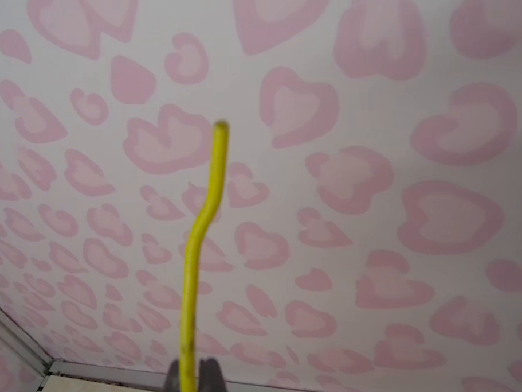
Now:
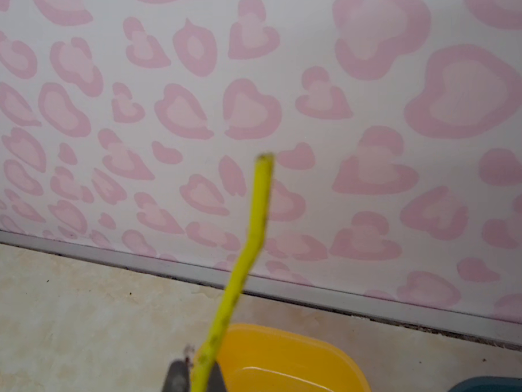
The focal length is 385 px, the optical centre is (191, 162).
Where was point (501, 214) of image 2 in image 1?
out of view
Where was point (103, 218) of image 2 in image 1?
[154, 345]
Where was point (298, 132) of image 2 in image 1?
[309, 260]
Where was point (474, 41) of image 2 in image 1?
[436, 176]
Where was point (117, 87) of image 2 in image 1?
[144, 237]
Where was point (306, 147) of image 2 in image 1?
[319, 272]
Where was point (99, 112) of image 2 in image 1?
[134, 257]
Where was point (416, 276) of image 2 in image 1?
[471, 383]
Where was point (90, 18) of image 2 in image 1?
[113, 189]
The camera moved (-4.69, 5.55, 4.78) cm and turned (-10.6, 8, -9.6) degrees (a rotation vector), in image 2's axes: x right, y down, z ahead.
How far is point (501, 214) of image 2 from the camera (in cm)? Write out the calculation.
In image 1: out of view, so can't triangulate
Depth by eye ≈ 31.9 cm
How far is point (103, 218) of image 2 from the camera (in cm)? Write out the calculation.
In image 1: (154, 345)
Lens distortion: small, but non-square pixels can throw off triangulation
Depth by eye ≈ 58.0 cm
